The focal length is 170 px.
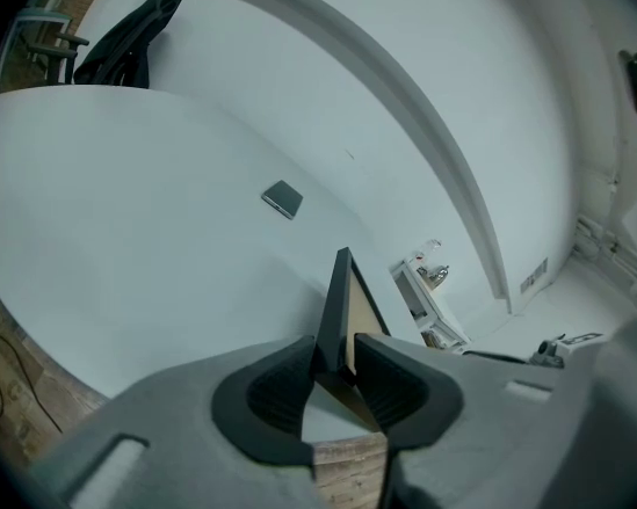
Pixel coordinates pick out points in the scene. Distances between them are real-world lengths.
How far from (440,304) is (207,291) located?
134.0 centimetres

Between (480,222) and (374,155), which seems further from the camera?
(480,222)

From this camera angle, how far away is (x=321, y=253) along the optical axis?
1.103 feet

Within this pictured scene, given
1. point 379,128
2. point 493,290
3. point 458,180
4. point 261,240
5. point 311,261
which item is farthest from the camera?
point 493,290

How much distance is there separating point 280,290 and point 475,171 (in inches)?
48.21

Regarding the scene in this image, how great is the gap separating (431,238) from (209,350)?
4.664 ft

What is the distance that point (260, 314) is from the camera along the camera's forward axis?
158mm

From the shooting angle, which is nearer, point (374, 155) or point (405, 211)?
point (374, 155)

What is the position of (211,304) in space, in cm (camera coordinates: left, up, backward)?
(8.8, -4.1, -13.1)

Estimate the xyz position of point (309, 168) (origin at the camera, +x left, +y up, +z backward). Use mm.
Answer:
(58, 478, -919)

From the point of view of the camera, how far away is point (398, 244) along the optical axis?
3.927 ft

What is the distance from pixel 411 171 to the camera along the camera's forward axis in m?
0.907

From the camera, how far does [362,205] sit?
104.3 cm

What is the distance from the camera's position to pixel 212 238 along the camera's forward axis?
0.176 metres

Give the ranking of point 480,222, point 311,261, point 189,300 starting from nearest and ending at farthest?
point 189,300
point 311,261
point 480,222

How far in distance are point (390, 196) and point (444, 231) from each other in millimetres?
562

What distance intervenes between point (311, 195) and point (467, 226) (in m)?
1.305

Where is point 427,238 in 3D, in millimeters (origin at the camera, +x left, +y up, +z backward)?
(-819, 122, -1167)

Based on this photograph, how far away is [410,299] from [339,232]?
4.720 ft

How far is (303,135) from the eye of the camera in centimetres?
82.1

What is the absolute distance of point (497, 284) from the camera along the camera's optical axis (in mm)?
1481

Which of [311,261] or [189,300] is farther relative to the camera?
[311,261]

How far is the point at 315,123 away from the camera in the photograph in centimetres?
78.8
